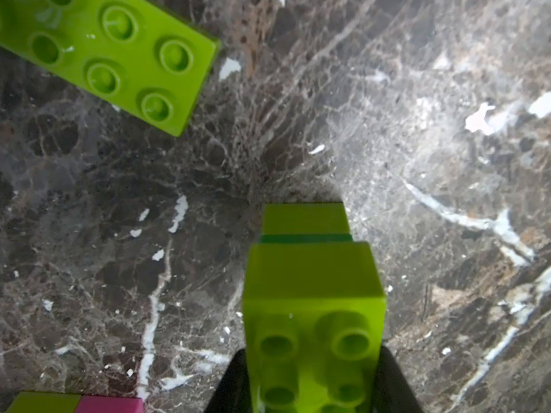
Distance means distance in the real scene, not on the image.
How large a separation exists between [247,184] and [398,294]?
8.6 centimetres

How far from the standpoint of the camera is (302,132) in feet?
0.38

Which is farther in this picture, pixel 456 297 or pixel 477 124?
pixel 456 297

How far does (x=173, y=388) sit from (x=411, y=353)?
0.418 ft

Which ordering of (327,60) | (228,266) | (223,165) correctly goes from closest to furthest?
(327,60) → (223,165) → (228,266)

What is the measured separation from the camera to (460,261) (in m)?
0.14

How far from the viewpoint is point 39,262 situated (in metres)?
0.15

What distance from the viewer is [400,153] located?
118mm

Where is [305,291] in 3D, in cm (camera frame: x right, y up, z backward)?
(0.7, -1.7, -7.4)

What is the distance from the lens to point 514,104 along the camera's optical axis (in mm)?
107

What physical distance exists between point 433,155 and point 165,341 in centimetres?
14.8

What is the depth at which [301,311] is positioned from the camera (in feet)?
0.24

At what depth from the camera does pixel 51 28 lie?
9.5 centimetres

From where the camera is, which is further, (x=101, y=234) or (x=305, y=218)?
(x=101, y=234)

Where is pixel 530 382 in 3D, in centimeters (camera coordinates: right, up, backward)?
(14.3, -9.2, -18.1)

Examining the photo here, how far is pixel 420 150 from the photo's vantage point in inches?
4.62

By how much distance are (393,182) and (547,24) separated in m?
0.07

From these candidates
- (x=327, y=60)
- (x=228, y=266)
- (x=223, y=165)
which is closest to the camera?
(x=327, y=60)

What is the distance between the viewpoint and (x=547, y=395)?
0.609 feet

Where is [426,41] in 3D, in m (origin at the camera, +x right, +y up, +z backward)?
(0.049, 0.050, -0.099)

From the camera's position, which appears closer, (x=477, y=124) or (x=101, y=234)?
(x=477, y=124)
